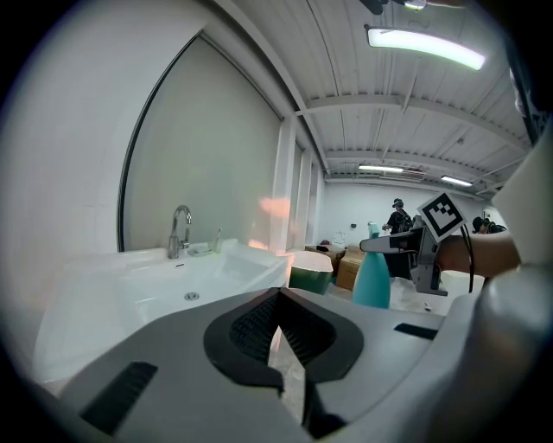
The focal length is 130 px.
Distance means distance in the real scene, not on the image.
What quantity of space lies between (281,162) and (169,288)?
187.9 centimetres

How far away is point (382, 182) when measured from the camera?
3814mm

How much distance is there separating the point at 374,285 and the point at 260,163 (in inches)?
60.85

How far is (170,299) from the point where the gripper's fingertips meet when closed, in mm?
617

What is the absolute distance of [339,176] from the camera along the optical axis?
15.117 ft

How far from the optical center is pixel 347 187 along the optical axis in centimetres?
460.3

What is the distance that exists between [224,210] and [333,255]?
1947 millimetres

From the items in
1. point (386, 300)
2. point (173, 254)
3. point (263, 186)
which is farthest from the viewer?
point (263, 186)

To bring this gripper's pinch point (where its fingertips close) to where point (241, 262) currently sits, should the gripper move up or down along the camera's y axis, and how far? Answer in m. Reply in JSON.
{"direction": "down", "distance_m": 0.188}

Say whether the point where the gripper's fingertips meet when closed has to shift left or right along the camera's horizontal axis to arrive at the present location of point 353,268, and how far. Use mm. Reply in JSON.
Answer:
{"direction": "right", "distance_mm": 1205}

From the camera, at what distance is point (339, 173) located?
4.716 metres

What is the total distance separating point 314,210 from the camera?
353.9 cm

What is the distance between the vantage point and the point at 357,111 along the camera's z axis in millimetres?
1690

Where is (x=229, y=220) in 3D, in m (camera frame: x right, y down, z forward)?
(-0.425, -0.005, 1.123)

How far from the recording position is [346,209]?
4601 mm

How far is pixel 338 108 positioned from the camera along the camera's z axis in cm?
154.2

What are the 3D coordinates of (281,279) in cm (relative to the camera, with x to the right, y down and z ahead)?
(2.3, 32.0, 66.6)

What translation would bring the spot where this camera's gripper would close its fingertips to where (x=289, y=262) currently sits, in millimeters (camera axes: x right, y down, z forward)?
(64, 199, 650)

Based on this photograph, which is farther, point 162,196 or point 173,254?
point 162,196

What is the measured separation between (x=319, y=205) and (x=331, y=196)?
1.236m

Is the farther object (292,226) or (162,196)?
(292,226)

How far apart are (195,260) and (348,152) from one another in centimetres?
405.9

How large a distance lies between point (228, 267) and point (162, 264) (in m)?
0.367

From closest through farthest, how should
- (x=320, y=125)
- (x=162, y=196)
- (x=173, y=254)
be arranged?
(x=173, y=254) < (x=162, y=196) < (x=320, y=125)

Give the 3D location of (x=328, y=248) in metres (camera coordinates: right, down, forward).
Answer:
(0.978, 0.531, 2.337)

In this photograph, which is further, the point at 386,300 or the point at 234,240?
the point at 234,240

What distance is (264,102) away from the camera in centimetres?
140.0
